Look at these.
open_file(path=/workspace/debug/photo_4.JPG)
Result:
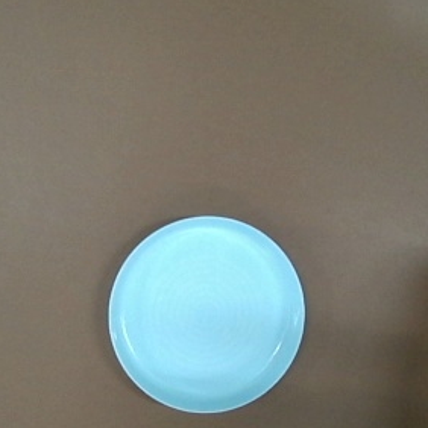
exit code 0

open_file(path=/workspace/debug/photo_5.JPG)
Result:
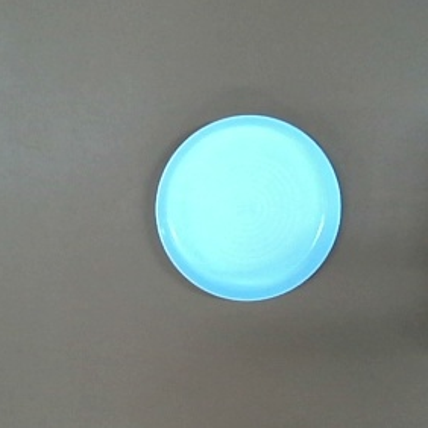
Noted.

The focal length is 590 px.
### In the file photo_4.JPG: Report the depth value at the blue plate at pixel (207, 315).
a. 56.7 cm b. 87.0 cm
a. 56.7 cm

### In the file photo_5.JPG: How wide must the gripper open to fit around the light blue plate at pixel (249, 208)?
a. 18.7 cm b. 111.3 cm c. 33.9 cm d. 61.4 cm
a. 18.7 cm

